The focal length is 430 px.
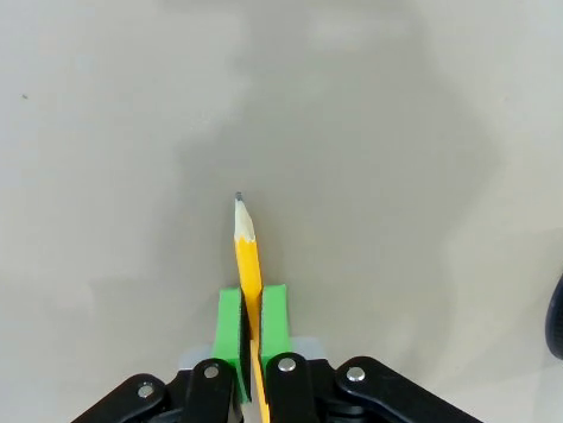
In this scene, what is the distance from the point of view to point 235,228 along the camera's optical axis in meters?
0.145

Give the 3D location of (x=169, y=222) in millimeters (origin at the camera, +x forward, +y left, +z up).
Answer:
(148, 39, -4)

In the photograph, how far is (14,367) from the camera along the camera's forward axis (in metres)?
0.170

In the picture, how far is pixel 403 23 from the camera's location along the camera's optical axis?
0.129 meters

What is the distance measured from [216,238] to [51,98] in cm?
7.7

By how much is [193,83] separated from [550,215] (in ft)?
0.489

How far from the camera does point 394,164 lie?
145 mm

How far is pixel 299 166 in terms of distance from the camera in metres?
0.144

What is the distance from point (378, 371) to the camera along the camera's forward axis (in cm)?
10.3

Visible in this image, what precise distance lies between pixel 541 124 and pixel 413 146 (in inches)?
2.17

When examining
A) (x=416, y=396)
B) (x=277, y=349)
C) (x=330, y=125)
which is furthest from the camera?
(x=330, y=125)

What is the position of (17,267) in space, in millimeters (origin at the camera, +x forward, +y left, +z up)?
(152, 107, -24)

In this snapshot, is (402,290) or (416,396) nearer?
(416,396)

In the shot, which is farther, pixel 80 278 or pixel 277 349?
pixel 80 278

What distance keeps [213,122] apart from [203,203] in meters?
0.028

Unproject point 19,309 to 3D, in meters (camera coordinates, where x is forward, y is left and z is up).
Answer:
(0.159, 0.112, -0.043)

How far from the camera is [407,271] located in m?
0.160

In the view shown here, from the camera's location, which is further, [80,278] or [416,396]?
[80,278]

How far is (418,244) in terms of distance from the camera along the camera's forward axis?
6.15 inches

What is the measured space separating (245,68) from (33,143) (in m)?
0.080

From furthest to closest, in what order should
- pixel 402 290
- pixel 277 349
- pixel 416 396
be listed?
pixel 402 290
pixel 277 349
pixel 416 396

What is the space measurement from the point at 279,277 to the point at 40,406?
14.3cm

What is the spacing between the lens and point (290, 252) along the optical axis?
0.507 feet
